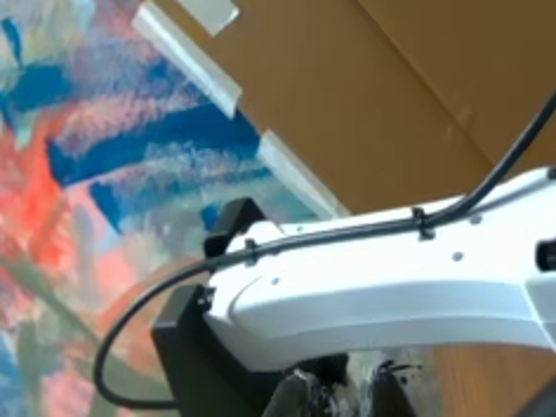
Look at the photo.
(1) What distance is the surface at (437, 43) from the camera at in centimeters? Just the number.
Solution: 96.0
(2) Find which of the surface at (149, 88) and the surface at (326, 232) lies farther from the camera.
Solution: surface at (149, 88)
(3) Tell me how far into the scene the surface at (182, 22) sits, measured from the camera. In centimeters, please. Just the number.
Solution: 97.6
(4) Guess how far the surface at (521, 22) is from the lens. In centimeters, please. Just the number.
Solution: 93.7
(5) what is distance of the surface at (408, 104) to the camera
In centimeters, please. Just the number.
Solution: 100.7
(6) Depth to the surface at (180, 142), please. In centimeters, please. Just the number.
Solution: 106.6
